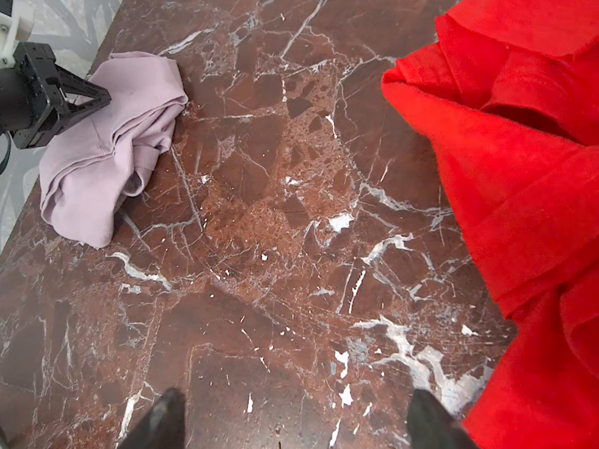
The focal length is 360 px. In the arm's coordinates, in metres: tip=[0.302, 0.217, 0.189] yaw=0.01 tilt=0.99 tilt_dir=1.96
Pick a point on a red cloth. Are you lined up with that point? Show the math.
Red cloth: pixel (598, 97)
Where the gripper would land if it went straight down: (418, 384)
Gap right in the picture ≈ 0.125 m
Gap up in the picture ≈ 0.134 m
Picture right, in the arm's axes = (cos(yaw), sin(yaw)) = (cos(0.01), sin(0.01)) = (1.000, 0.010)
Picture up, in the arm's axes = (-sin(yaw), cos(yaw)) = (-0.010, 1.000)
Move = gap right × picture right + gap up × picture up = 0.125 × (1.000, 0.010) + 0.134 × (-0.010, 1.000) = (0.124, 0.135) m
New position = tip + move = (0.302, 0.217) + (0.124, 0.135) = (0.426, 0.352) m
Length of the move = √(0.124² + 0.135²) = 0.183 m
Lined up (within 0.02 m)? 0.183 ≥ 0.02, so no
